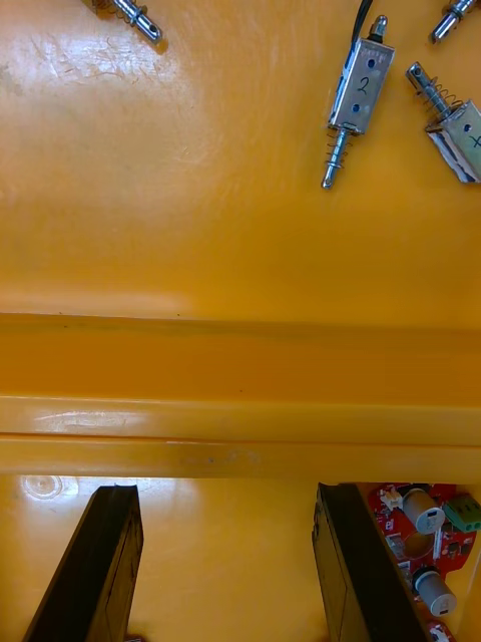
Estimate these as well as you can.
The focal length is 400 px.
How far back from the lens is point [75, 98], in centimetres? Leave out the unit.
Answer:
16
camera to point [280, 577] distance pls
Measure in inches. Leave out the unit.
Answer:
9
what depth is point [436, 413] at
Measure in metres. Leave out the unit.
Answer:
0.13
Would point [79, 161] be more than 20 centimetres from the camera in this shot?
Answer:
Nope
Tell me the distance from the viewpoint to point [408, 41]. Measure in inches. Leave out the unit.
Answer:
6
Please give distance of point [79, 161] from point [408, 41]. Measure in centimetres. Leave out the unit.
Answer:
14
